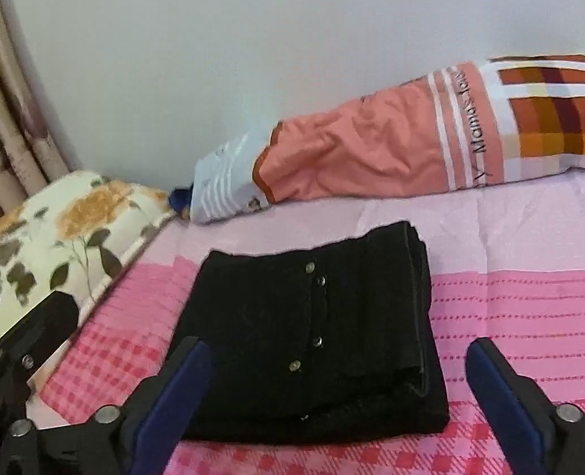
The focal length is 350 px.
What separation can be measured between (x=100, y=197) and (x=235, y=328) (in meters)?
0.487

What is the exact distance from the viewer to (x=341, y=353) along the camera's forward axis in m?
0.238

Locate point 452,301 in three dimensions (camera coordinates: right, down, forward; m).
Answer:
(0.140, 0.057, 0.281)

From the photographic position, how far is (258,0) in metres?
0.484

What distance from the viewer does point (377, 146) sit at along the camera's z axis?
17.28 inches

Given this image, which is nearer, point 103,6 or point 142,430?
point 142,430

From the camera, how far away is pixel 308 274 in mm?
329

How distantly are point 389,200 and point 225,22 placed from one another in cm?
42.6

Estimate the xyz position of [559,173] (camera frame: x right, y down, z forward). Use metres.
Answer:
(0.339, -0.086, 0.345)

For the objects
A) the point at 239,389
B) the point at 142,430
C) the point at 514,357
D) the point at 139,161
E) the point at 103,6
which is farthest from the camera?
the point at 139,161

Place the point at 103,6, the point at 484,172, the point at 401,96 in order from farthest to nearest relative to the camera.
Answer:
the point at 103,6
the point at 401,96
the point at 484,172

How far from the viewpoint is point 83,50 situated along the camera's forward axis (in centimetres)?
65.1

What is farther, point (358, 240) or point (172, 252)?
point (172, 252)

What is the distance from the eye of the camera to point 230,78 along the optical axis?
0.596 metres

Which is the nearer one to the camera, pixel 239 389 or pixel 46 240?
pixel 239 389

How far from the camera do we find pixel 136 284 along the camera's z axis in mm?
522

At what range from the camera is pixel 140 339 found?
40.7 centimetres

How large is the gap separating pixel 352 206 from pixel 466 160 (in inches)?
6.49

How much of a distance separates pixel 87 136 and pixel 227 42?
534mm

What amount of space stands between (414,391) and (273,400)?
4.02 inches

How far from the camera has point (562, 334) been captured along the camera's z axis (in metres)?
0.205

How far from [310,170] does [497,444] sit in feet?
1.376

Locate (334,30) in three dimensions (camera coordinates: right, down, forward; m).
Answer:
(0.057, -0.330, 0.481)
